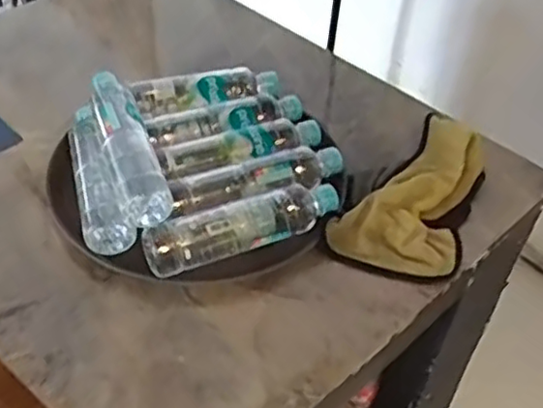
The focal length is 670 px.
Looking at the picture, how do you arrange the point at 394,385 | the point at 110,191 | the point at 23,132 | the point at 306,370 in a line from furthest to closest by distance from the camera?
the point at 394,385 > the point at 23,132 > the point at 110,191 > the point at 306,370

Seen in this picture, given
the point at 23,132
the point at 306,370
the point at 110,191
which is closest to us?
the point at 306,370

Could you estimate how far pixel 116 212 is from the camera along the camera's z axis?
2.288ft

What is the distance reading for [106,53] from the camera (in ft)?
3.721

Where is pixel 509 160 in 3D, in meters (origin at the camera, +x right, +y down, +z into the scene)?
(0.300, -0.054, 0.868)

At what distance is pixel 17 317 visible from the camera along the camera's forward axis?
64.5cm

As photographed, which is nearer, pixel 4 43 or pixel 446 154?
pixel 446 154

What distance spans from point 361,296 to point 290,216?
0.121 metres

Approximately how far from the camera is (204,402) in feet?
1.973

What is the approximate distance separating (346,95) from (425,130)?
5.20 inches

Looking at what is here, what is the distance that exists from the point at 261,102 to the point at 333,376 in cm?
38.7

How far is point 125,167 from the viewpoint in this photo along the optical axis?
69.2cm

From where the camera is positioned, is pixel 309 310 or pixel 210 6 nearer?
pixel 309 310

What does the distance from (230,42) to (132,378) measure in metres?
0.601

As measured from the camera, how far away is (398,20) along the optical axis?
209.8cm

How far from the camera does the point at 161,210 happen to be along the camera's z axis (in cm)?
68.2

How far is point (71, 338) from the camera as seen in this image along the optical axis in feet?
2.065

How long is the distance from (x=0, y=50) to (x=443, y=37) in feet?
4.761

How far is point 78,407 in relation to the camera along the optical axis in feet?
1.939

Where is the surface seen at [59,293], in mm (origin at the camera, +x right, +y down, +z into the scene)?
(-213, 90, 665)

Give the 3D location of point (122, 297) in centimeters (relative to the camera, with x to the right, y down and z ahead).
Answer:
(-15.3, 9.6, 68.1)

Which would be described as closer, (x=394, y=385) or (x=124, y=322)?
(x=124, y=322)

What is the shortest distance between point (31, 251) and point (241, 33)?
19.51 inches
